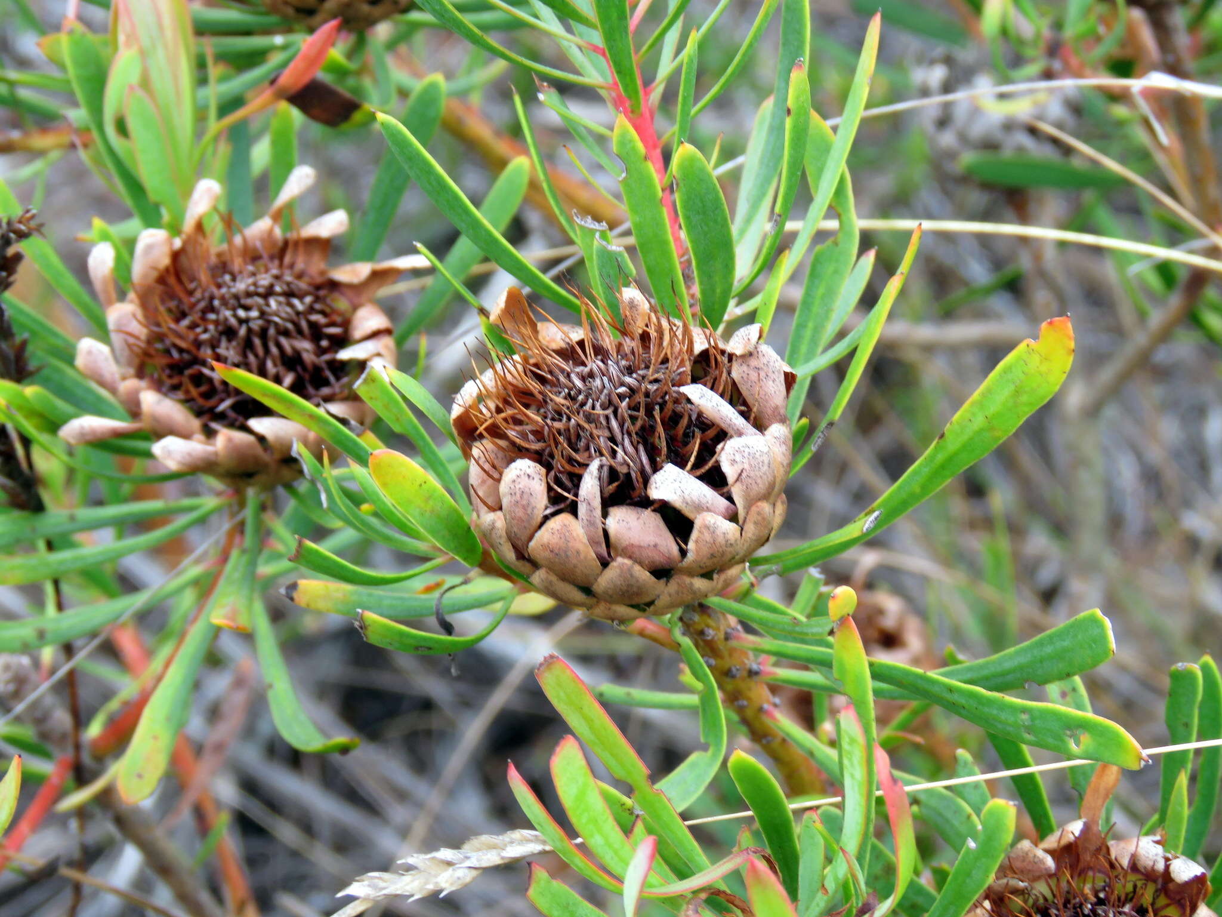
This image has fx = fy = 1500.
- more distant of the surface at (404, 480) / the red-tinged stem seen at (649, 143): The red-tinged stem seen at (649, 143).
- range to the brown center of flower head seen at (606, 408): 23.2 centimetres.
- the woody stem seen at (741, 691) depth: 25.4 centimetres.
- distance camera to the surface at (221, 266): 29.9 centimetres.
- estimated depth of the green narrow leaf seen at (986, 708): 21.8 centimetres.
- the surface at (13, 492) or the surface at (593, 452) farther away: The surface at (13, 492).
